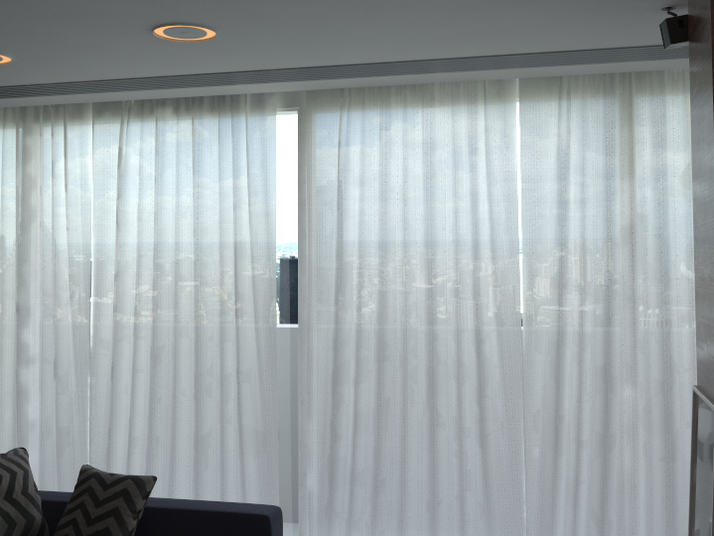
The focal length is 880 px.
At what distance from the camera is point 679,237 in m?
4.22

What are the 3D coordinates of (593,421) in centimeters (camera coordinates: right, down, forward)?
(115, 75, 431)

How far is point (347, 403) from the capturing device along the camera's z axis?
4.60m

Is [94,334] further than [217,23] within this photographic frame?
Yes

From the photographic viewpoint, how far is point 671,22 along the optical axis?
3098mm

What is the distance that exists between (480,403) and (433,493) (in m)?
0.51

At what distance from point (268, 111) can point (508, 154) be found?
4.34 feet

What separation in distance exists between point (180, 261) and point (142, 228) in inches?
11.6

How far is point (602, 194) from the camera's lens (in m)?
4.26

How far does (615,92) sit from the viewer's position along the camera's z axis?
422cm

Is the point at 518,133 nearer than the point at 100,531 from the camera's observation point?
No

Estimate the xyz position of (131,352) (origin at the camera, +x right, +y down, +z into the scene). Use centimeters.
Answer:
(-127, 47, 496)

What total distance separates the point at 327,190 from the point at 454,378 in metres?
1.17

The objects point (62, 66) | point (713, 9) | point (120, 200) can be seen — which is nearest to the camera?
point (713, 9)

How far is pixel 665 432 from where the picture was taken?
4.17 metres

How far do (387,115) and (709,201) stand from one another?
211cm

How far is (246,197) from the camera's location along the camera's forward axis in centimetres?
478

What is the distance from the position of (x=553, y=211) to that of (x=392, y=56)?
1.17 meters

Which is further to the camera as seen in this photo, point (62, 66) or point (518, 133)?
point (518, 133)

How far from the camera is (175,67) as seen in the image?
13.3 ft

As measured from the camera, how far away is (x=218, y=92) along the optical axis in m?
4.62

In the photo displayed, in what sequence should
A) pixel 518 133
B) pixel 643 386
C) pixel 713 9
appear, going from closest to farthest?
pixel 713 9 < pixel 643 386 < pixel 518 133

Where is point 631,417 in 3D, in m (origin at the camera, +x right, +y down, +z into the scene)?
(1.31, 0.71, 4.23)
